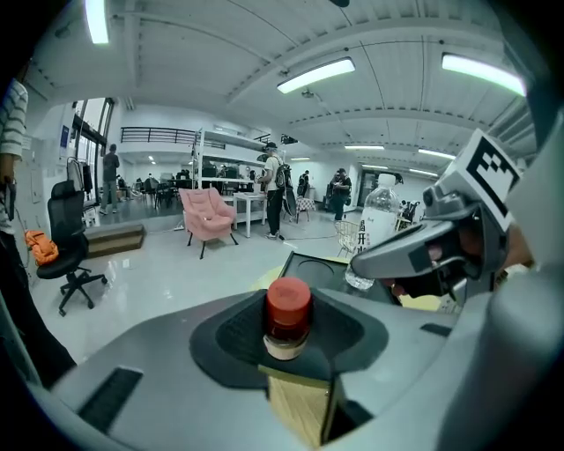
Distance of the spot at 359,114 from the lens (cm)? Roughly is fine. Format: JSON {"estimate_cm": 216}
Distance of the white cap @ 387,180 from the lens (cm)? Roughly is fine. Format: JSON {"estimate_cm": 19}
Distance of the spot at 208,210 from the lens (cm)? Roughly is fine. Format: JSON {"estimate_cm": 187}
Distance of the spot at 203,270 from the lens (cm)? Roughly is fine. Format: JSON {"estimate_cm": 134}
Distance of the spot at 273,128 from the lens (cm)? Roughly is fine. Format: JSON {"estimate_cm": 319}
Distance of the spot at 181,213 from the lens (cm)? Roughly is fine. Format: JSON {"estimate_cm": 235}
